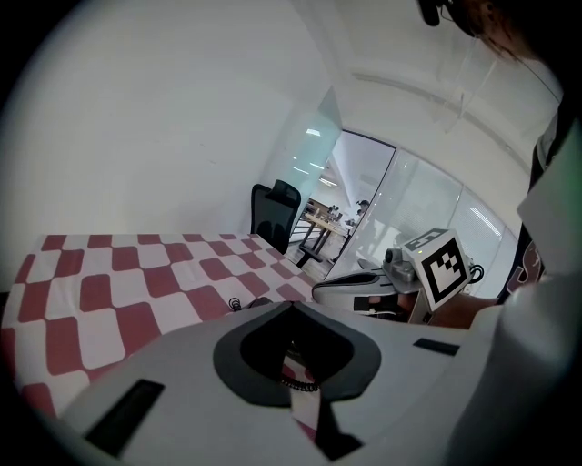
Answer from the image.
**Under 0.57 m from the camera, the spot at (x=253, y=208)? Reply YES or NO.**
NO.

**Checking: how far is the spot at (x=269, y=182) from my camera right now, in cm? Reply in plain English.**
The spot at (x=269, y=182) appears at a camera distance of 134.0 cm.

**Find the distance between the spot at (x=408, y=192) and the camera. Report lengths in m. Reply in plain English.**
Along the camera's viewing axis, the spot at (x=408, y=192) is 1.488 m out.

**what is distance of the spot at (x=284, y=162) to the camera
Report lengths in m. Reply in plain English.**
Seen from the camera, the spot at (x=284, y=162) lies at a depth of 1.341 m.

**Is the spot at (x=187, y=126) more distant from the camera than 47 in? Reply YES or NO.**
NO.

